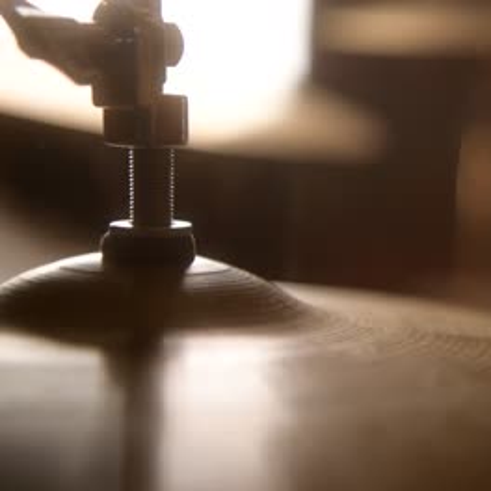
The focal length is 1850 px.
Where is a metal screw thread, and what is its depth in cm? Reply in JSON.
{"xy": [151, 186], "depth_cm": 55.7}
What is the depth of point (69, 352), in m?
0.50
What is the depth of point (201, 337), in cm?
51.0
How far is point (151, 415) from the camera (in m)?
0.46
